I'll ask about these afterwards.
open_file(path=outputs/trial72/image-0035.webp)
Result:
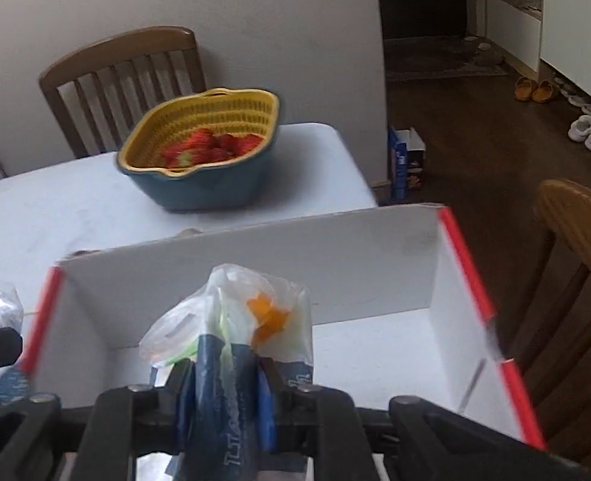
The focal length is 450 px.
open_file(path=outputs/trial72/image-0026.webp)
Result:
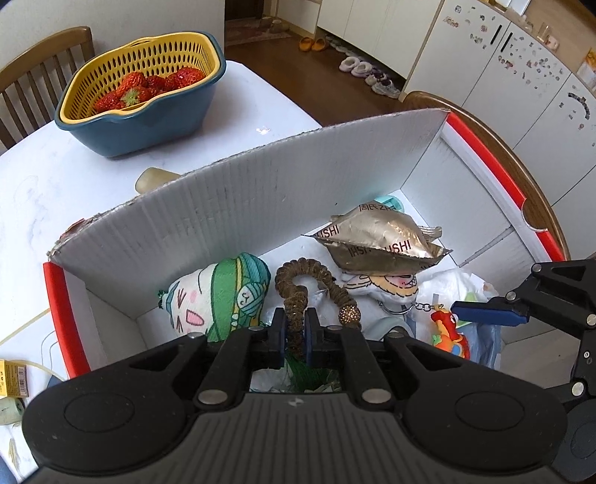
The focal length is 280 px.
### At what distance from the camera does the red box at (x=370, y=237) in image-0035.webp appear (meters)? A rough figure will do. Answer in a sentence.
From the lens, the red box at (x=370, y=237) in image-0035.webp is about 0.31 metres away.

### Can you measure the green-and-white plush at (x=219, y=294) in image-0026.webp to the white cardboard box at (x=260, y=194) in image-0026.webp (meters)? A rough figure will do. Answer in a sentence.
The green-and-white plush at (x=219, y=294) in image-0026.webp and the white cardboard box at (x=260, y=194) in image-0026.webp sit about 0.06 metres from each other.

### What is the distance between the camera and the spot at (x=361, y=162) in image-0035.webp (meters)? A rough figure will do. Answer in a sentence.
The spot at (x=361, y=162) in image-0035.webp appears at a camera distance of 1.52 metres.

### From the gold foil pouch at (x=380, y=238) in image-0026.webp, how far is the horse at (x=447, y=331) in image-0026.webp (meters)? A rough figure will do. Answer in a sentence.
Measured point to point, the gold foil pouch at (x=380, y=238) in image-0026.webp and the horse at (x=447, y=331) in image-0026.webp are 0.08 metres apart.

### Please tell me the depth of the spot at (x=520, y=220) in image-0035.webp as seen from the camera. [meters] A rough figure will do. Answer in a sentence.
The photo places the spot at (x=520, y=220) in image-0035.webp at a depth of 1.51 metres.

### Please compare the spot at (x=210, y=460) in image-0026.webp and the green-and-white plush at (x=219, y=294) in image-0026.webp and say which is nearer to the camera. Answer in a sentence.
Looking at the spot at (x=210, y=460) in image-0026.webp and the green-and-white plush at (x=219, y=294) in image-0026.webp, the camera sits closer to the spot at (x=210, y=460) in image-0026.webp.

